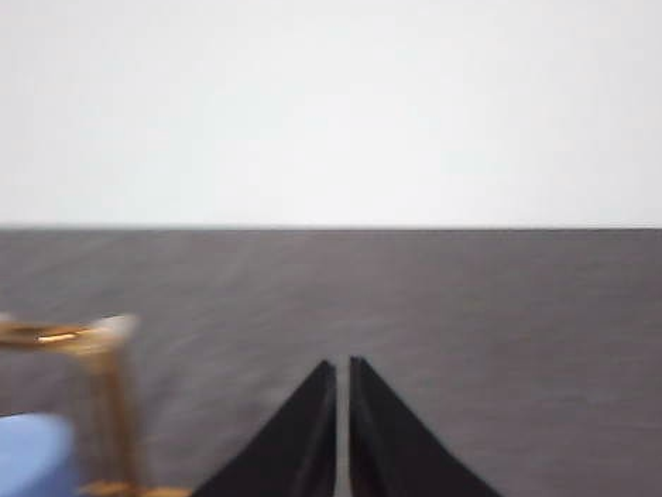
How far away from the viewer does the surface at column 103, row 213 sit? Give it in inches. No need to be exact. It's roughly 33 in from the lens.
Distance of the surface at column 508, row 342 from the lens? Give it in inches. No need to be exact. Its depth is about 22 in.
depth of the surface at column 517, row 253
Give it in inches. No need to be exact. It's about 27 in away.
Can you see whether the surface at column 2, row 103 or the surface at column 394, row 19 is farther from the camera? The surface at column 2, row 103 is further away.
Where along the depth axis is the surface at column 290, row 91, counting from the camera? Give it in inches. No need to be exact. 28 in from the camera.
